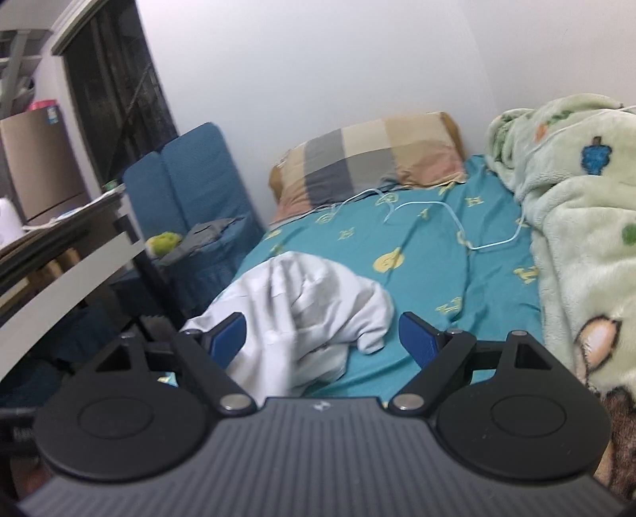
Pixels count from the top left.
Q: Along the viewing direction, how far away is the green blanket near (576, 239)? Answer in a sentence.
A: The green blanket near (576, 239) appears at a camera distance of 0.209m.
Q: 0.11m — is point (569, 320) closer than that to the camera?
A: No
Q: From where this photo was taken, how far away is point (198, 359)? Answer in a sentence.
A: From the lens, point (198, 359) is about 0.073m away.
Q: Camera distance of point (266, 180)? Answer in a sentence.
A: The depth at point (266, 180) is 1.419m.
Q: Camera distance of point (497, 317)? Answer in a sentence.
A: Measured from the camera, point (497, 317) is 0.346m away.
